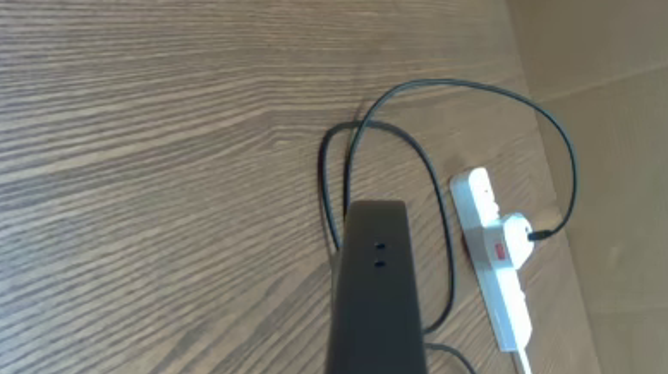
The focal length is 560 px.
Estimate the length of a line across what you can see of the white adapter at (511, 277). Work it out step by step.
Actual size ≈ 20.3 cm
Endpoints: (478, 169), (529, 336)
Apparent size = √((529 − 478)² + (336 − 169)²) = 175 px
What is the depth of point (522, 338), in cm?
63.3
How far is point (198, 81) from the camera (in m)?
0.325
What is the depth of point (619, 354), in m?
0.985
